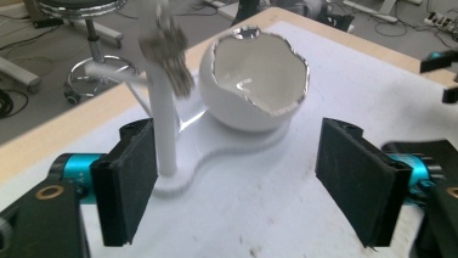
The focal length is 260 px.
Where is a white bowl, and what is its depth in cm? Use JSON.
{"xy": [254, 69], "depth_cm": 36.0}
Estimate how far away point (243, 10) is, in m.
1.184
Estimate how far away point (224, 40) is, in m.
0.315
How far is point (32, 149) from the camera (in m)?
0.331
